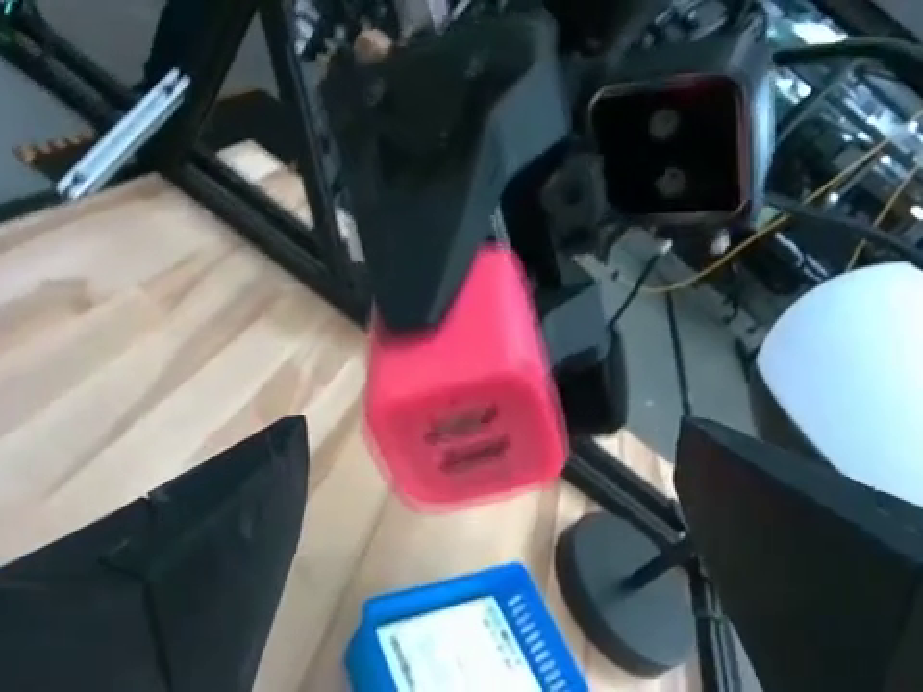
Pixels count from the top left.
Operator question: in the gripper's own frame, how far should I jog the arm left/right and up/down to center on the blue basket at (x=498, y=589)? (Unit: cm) Right by 2.8 centimeters, then down by 28.0 centimeters
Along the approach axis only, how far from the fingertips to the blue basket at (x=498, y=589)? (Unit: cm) Approximately 27.7 centimeters
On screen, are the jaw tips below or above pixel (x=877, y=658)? Above
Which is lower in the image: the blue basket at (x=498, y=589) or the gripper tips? The blue basket at (x=498, y=589)
